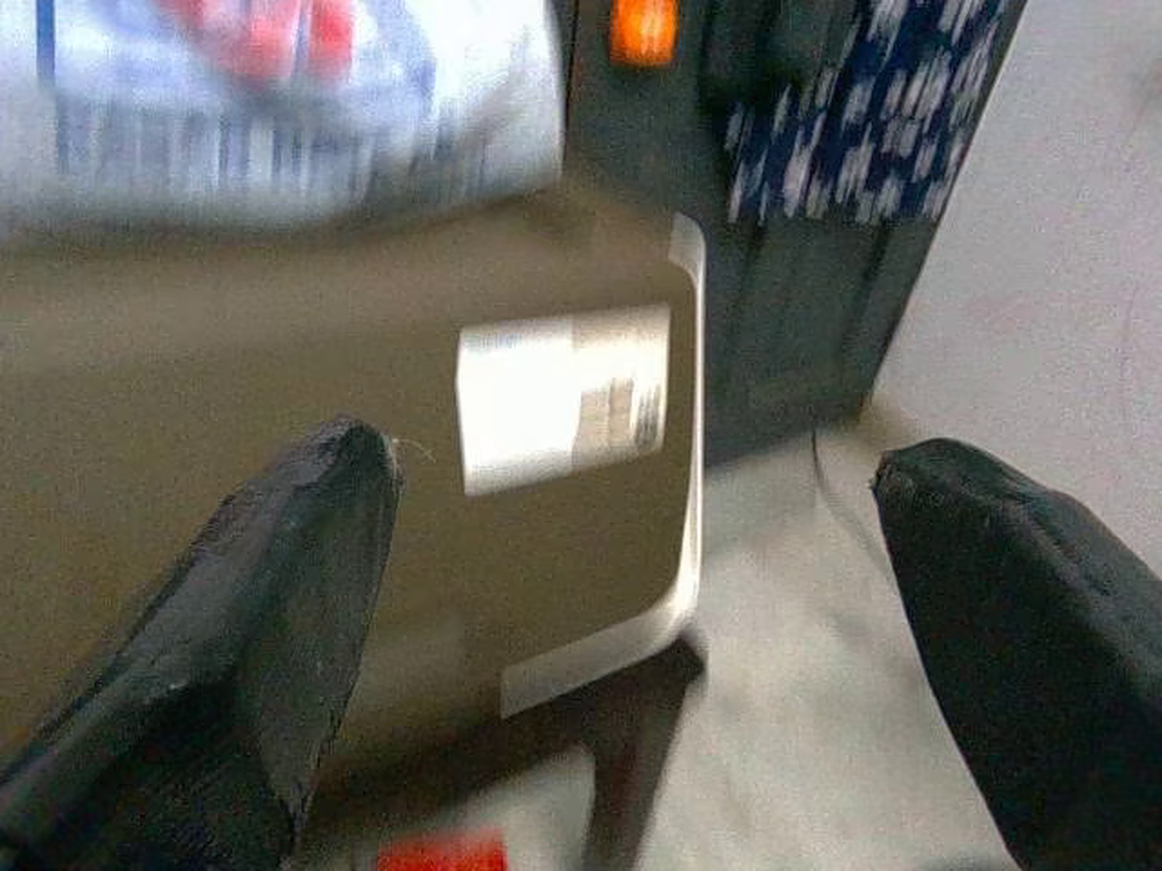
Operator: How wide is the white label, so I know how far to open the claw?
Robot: I'd put it at 0.067 m.
